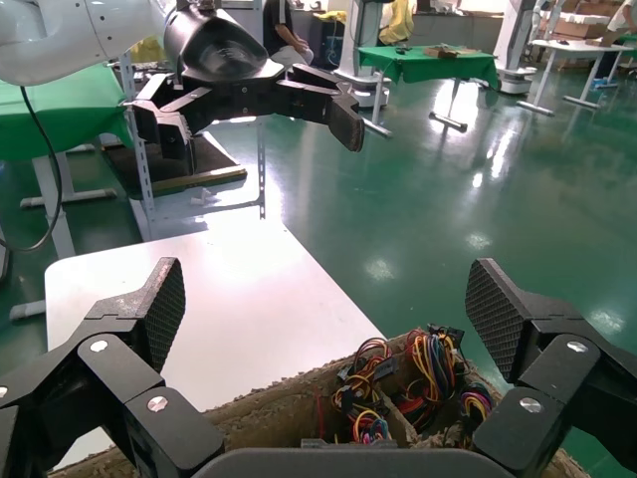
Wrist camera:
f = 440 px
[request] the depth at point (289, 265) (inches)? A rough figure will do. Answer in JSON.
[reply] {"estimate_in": 40}
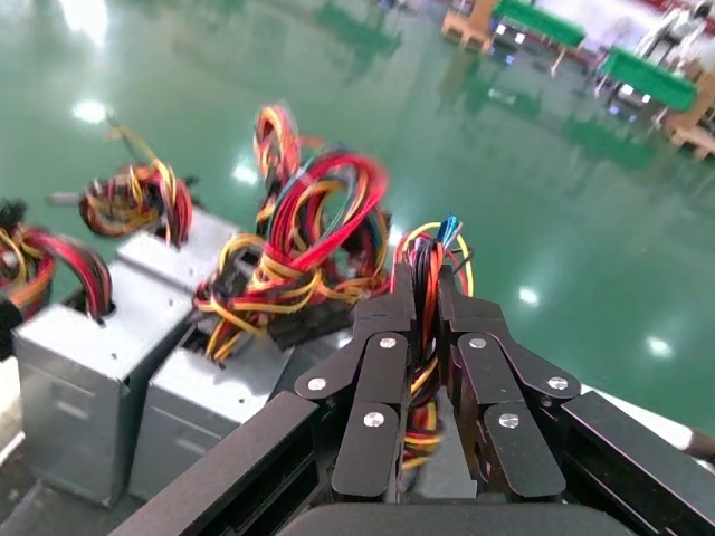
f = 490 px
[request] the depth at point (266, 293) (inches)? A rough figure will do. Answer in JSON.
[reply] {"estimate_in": 10}
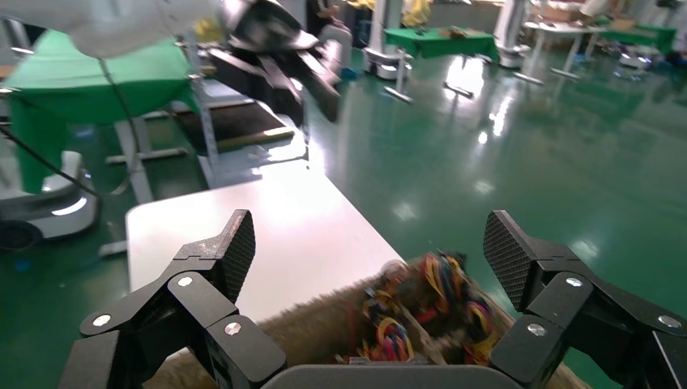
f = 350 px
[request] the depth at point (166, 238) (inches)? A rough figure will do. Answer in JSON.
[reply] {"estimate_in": 35}
